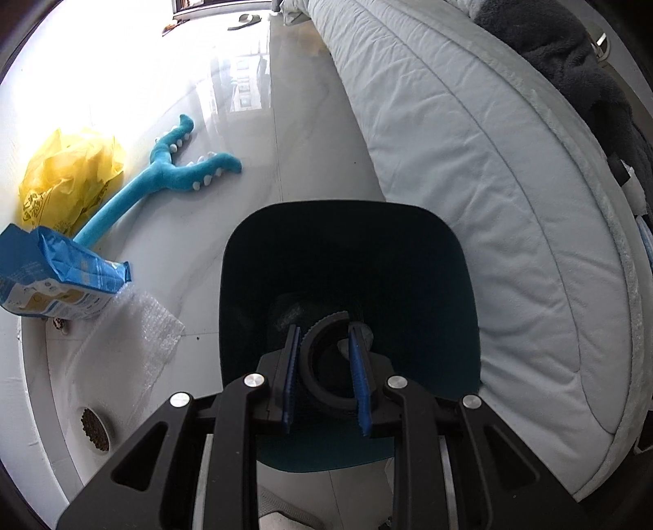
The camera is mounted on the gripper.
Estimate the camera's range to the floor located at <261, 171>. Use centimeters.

53.7 cm.

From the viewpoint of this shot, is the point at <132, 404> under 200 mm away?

No.

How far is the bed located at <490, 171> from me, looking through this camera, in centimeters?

16.8 cm.

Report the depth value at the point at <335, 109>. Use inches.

25.4 in.

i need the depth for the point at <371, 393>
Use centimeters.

7.5 cm.

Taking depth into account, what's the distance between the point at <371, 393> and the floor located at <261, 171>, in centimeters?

55.8 cm.

